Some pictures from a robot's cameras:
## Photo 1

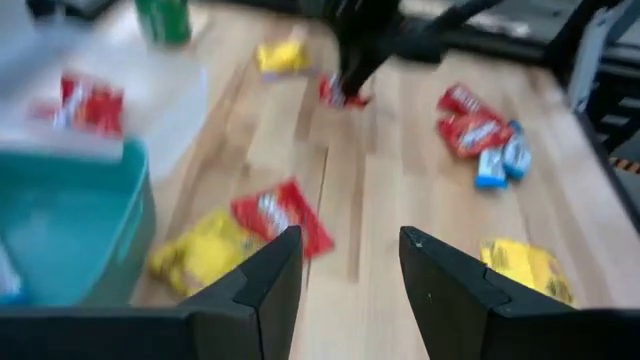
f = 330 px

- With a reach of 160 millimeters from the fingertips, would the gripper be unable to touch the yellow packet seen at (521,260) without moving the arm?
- yes
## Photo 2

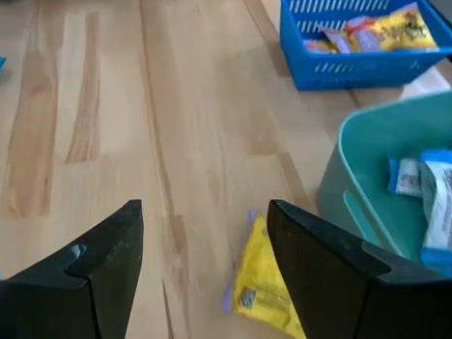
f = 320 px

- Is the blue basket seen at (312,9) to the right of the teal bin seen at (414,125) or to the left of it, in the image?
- left
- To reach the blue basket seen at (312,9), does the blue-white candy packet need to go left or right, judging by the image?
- left
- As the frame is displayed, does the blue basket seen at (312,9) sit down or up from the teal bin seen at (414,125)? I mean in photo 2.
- up
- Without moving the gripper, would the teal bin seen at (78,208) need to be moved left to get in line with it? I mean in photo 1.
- no
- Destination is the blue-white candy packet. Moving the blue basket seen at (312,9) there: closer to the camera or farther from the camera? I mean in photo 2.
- closer
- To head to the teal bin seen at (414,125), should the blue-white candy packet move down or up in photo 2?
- up
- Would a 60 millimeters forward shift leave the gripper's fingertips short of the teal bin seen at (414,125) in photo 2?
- yes
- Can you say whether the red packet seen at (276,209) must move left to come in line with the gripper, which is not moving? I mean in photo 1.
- no
